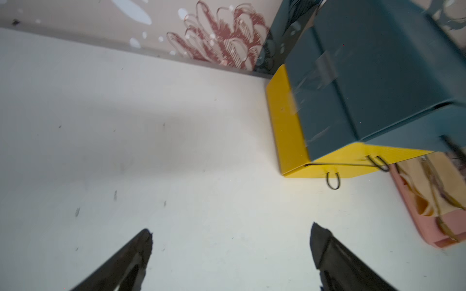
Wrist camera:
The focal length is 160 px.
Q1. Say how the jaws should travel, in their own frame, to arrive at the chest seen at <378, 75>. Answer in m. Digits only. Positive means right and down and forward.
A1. [+0.154, -0.069, +0.120]

